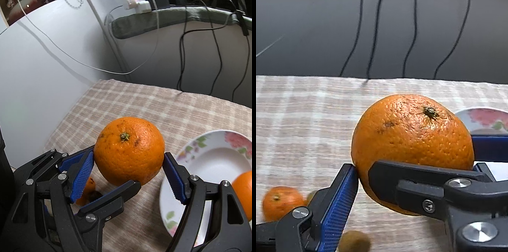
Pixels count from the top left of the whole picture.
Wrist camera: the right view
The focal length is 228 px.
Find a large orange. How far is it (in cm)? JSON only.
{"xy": [412, 136], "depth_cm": 10.4}
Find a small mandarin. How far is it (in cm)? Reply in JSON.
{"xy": [282, 203], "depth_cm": 14.0}
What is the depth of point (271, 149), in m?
0.202
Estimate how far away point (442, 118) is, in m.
0.115
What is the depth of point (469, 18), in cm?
44.0
